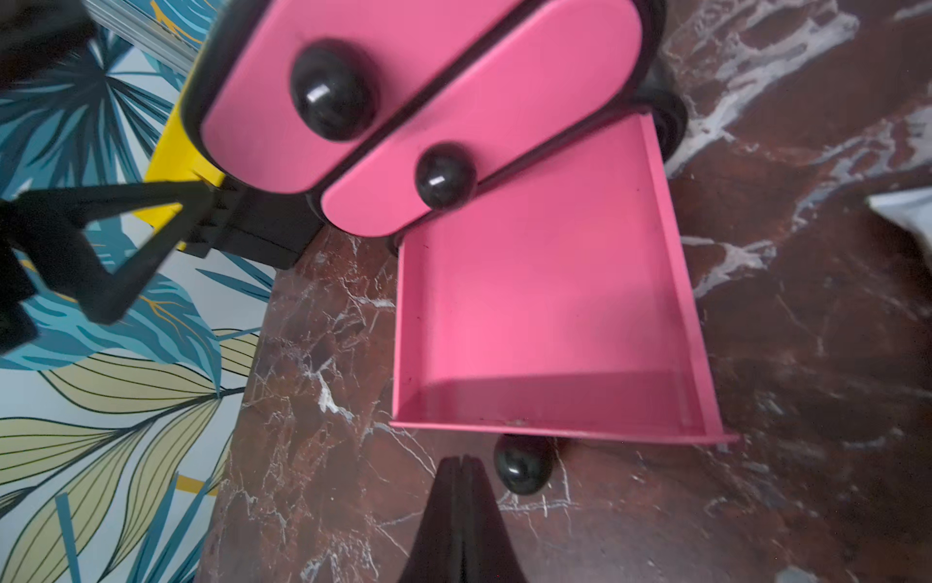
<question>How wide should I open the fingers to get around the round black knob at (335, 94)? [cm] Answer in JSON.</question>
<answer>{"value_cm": 2.7}</answer>
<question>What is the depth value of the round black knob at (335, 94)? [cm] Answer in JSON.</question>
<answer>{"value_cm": 10.7}</answer>
